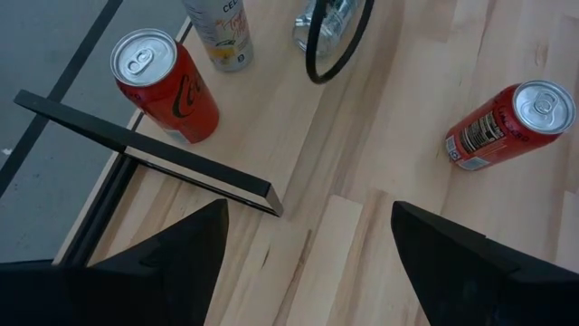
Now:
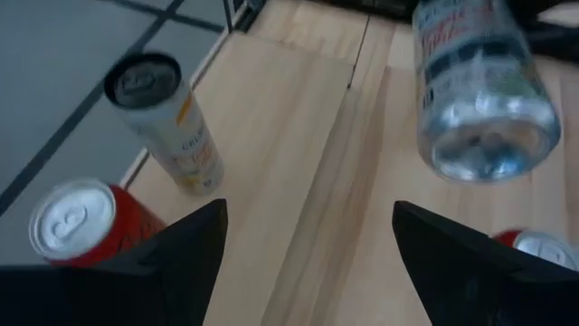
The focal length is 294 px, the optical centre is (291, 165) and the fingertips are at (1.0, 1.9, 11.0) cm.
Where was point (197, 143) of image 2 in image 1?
[235, 6]
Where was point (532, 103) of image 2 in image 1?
out of view
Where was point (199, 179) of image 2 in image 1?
[234, 51]
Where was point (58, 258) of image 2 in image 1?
[128, 84]
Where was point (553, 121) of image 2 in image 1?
out of view
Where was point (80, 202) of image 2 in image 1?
[149, 47]
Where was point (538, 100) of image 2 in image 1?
out of view
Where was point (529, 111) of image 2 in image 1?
out of view
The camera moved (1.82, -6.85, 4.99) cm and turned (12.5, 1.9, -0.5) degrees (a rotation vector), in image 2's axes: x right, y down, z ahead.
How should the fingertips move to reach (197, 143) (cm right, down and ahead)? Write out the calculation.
In image 1: (235, 6)
Lens distortion: small
With the camera's turn undone = (235, 6) rotated by (-12.5, -1.9, 0.5) degrees = (231, 80)
Shift in y = 80 − 143 = -63 px
Pixels from centre = 80 − 165 = -85 px
Depth = (focal length × move down − pixels from centre × move ahead) / shift = (294 × (-6.85) − (-85) × 4.99) / (-63) = (-2013.9 − (-424.15)) / (-63) = -1589.75 / (-63) = 25.2 cm
Right of the camera = (x − centre x) × depth / focal length = (197 − 291) × 25.2 / 294 = -8.1 cm
Down from the camera = (y − centre y) × depth / focal length = (143 − 165) × 25.2 / 294 = -1.9 cm
From the fingertips = (right, down, depth) − fingertips = (-8.1, -1.9, 25.2) − (1.0, 1.9, 11.0) = (-9.1, -3.8, 14.2) cm
Between the fingers? no
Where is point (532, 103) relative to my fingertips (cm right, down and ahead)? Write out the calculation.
In image 1: out of view, so can't triangulate
Estimated depth ≈ 11.6 cm
Right of the camera ≈ 9.7 cm
Down from the camera ≈ -2.5 cm
From the fingertips = (right, down, depth) − fingertips = (9.7, -2.5, 11.6) − (1.0, 1.9, 11.0) = (8.7, -4.4, 0.6) cm
Between the fingers? no
